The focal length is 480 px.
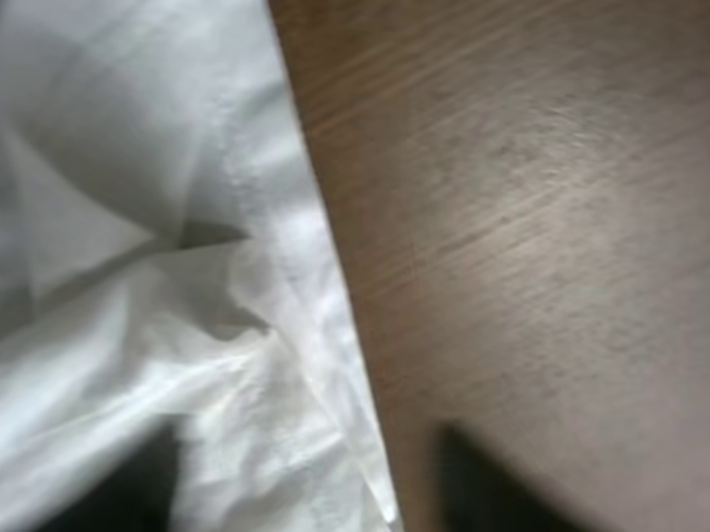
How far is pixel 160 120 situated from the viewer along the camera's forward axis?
0.333 feet

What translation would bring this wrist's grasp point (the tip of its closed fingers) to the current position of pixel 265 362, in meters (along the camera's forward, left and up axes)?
(0.042, 0.016, 0.007)

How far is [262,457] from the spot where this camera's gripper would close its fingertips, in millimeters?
70

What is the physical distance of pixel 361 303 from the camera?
137 millimetres

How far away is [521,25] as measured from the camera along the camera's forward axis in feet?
0.36

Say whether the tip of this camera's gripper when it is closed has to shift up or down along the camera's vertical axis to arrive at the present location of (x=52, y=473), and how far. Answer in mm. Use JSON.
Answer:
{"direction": "down", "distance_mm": 31}

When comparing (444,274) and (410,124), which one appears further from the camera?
(444,274)

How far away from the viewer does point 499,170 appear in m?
0.13

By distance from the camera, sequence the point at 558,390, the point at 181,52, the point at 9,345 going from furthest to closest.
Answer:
the point at 558,390
the point at 9,345
the point at 181,52

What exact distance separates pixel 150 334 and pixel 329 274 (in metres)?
0.05

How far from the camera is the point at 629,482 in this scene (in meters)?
0.21

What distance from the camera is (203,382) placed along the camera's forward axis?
5.31 inches

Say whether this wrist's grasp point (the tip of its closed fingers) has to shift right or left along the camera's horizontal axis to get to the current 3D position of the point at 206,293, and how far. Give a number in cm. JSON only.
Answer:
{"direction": "left", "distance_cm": 2.9}

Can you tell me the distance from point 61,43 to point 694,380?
221 mm

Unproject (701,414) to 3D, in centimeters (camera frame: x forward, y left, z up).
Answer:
(19.5, -13.1, -5.7)

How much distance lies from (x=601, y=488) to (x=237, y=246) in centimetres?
18.4

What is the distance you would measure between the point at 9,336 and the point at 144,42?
8.3 centimetres

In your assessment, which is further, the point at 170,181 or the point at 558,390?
the point at 558,390

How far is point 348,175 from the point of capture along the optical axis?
4.63 inches

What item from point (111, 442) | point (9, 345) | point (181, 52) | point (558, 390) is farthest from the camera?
point (558, 390)

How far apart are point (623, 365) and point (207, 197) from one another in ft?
0.49

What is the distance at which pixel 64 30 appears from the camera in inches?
3.52

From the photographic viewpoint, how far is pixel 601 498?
211 millimetres

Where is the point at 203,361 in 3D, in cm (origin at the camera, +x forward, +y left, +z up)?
(12.6, 4.1, -2.6)

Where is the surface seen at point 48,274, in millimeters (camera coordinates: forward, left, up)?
(111, 76, -2)

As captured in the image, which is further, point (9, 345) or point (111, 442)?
point (111, 442)

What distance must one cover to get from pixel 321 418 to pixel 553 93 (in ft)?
0.37
